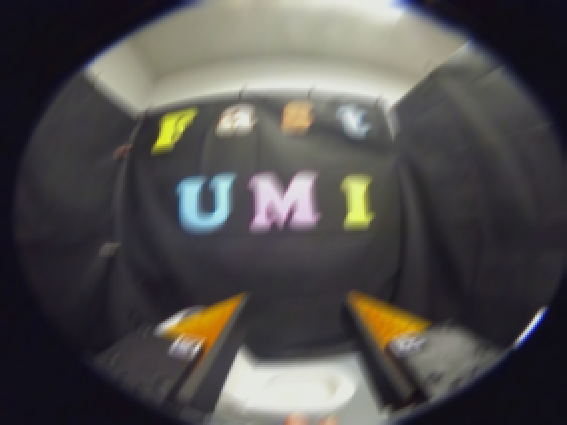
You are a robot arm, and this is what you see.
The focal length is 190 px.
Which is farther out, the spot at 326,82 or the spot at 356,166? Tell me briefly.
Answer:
The spot at 326,82 is further away.
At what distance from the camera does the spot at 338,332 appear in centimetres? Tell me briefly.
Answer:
About 88.4 centimeters.
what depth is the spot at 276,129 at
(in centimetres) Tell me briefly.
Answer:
108.6 centimeters, roughly.
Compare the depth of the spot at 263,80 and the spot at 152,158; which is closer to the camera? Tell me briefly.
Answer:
The spot at 152,158 is the nearer one.
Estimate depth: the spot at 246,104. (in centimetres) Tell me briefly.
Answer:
Close to 112.7 centimeters.
